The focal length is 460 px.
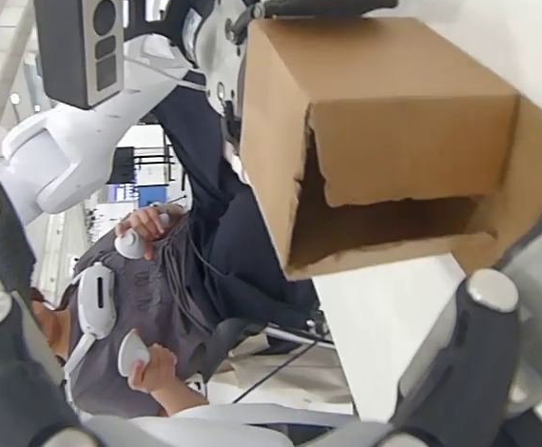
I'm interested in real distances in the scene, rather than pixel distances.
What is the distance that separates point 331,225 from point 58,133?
418 mm

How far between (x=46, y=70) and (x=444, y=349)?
0.219 m

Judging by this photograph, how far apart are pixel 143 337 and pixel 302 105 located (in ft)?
3.062

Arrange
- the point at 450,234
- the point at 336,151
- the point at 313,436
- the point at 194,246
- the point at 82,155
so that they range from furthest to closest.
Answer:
the point at 194,246 → the point at 313,436 → the point at 82,155 → the point at 450,234 → the point at 336,151

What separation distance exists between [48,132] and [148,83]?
18.6 cm

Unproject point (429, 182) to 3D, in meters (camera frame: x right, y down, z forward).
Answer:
(0.056, -0.015, 0.163)

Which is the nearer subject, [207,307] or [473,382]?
[473,382]

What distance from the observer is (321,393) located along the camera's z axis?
1.006 metres

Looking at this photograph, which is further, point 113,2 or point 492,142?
point 113,2

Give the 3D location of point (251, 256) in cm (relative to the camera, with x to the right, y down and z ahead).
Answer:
(-3.9, 5.5, 81.2)

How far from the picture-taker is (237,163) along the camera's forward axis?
71.6 centimetres

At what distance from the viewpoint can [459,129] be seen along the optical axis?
15.4cm

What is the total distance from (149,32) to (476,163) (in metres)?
0.211

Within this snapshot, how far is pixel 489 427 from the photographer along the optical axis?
6.7 cm

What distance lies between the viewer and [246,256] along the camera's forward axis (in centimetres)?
81.5

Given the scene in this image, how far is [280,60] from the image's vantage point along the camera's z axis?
0.516 ft

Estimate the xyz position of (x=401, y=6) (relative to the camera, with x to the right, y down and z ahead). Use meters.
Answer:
(0.066, -0.110, 0.216)

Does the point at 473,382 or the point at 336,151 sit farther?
the point at 336,151

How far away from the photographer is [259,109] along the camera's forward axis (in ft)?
0.630

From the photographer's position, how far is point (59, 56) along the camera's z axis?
0.204 meters

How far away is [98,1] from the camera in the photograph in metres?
0.192

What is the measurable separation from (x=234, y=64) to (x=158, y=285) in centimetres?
82.7

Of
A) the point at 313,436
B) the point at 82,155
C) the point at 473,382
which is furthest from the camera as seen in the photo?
the point at 313,436
